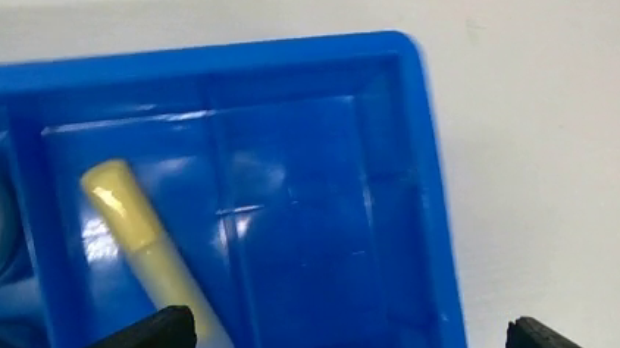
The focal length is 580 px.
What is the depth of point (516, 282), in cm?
36.8
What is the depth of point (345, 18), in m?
0.325
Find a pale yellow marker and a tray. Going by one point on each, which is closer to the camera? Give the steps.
Pale yellow marker: at (110, 185), depth ≈ 27.8 cm
Tray: at (284, 159), depth ≈ 31.8 cm
Depths: 27.8 < 31.8
Closer to the camera: pale yellow marker
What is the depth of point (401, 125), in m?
0.268
